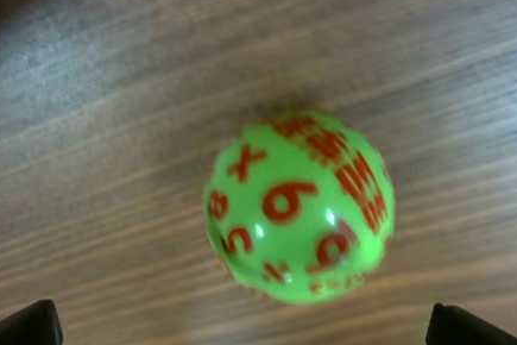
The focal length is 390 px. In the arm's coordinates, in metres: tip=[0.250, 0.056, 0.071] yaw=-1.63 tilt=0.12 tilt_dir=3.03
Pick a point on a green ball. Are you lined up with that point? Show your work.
Green ball: at (301, 196)
Where the gripper would land: (254, 265)
Gap right in the picture ≈ 0.013 m
Gap up in the picture ≈ 0.021 m
Picture right, in the arm's axes = (cos(yaw), sin(yaw)) = (cos(-1.63), sin(-1.63)) = (-0.059, -0.998)
Picture up, in the arm's axes = (-sin(yaw), cos(yaw)) = (0.998, -0.059)
Move = gap right * picture right + gap up * picture up = 0.013 * (-0.059, -0.998) + 0.021 * (0.998, -0.059) = (0.020, -0.014) m
New position = tip + move = (0.250, 0.056) + (0.020, -0.014) = (0.270, 0.042) m
Distance to move = sqrt(0.020^2 + (-0.014)^2) = 0.024 m
Lined up (within 0.02 m)? 0.024 >= 0.02, so no
